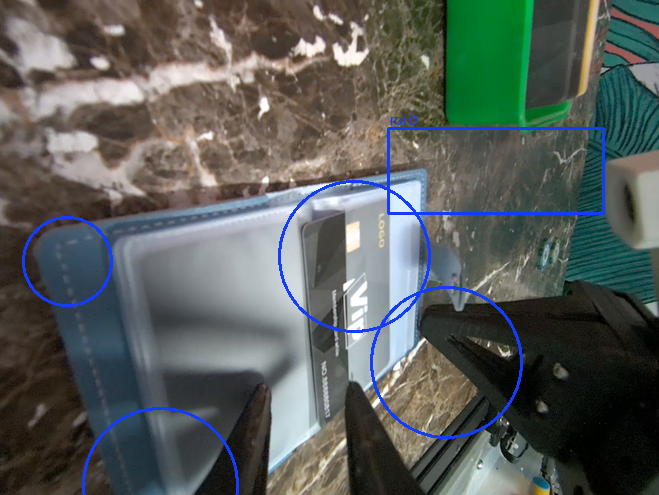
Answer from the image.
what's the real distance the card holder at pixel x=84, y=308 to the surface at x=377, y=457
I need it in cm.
7.5 centimetres.

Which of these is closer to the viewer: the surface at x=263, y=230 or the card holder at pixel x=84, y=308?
The card holder at pixel x=84, y=308.

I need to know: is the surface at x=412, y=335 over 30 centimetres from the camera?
No.

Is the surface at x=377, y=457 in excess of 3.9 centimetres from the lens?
Yes.

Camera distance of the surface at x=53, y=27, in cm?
5.4 centimetres.

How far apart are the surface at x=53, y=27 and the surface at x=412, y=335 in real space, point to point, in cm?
18.7 centimetres.

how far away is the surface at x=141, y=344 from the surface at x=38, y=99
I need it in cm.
5.7 centimetres.

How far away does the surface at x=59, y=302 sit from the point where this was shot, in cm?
5.8 centimetres.

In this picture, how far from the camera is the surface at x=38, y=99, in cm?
5.4 centimetres.

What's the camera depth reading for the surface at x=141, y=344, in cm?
6.8 centimetres.

